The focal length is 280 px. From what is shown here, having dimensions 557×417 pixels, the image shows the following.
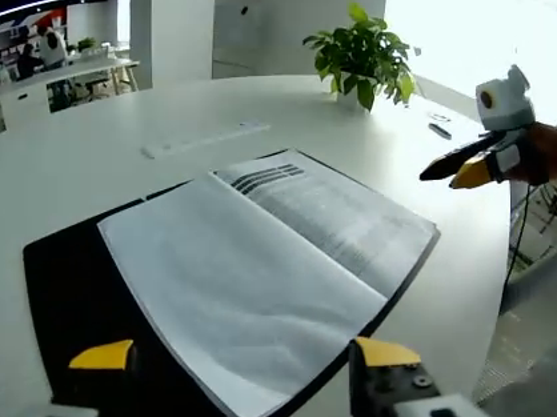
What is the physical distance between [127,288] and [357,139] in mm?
600

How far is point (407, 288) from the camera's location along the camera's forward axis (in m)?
0.288

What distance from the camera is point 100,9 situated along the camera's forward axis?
4633 mm

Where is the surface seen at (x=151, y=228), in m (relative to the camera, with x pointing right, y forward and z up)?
(-0.150, 0.309, -0.023)

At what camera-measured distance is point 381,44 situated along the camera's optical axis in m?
0.770

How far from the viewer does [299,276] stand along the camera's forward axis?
0.275m

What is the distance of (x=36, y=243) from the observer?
25.4cm

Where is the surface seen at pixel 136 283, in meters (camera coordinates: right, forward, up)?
(-0.138, 0.243, -0.073)

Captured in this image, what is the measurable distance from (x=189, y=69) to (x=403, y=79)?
2509 mm

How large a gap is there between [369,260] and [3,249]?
0.464m

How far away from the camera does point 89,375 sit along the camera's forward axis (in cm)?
6.3

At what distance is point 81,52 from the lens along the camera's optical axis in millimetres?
3197

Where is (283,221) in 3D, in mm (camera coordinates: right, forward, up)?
(6, 338, -16)

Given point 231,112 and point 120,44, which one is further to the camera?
point 120,44

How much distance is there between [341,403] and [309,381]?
0.108ft

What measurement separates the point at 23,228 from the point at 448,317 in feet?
1.808

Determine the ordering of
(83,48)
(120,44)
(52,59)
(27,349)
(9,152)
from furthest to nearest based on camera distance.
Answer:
(120,44) → (83,48) → (52,59) → (9,152) → (27,349)

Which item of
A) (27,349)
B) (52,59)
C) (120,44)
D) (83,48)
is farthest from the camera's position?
(120,44)

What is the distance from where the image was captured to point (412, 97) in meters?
1.529

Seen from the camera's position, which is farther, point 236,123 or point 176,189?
point 236,123

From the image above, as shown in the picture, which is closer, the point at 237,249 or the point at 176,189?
the point at 237,249

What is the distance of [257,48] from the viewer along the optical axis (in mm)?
2970

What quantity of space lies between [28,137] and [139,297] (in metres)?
0.675
